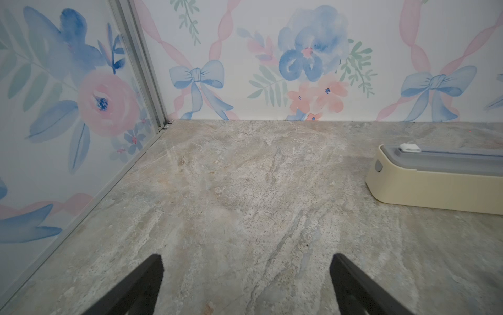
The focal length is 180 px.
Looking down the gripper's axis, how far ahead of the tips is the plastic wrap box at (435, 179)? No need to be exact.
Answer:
~11 cm
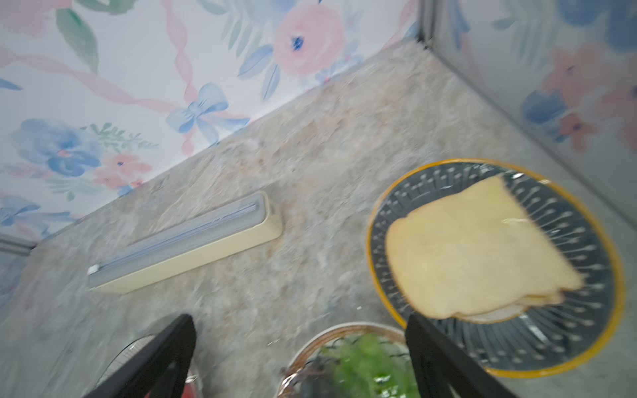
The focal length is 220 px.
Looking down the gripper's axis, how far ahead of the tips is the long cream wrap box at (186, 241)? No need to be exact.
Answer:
~22 cm
